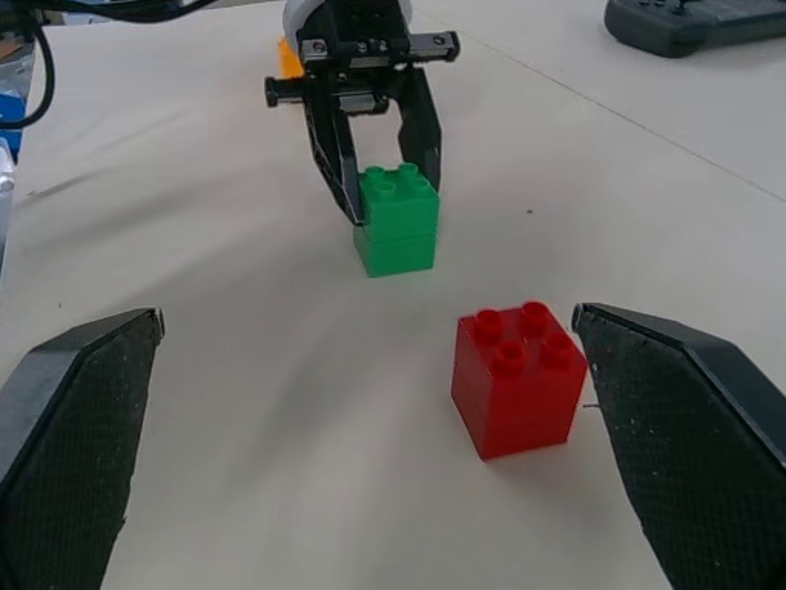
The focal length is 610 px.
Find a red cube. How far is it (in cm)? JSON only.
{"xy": [521, 369], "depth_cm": 17.4}
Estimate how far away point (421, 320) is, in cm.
25.2
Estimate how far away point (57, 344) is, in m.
0.079
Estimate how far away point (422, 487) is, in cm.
18.9
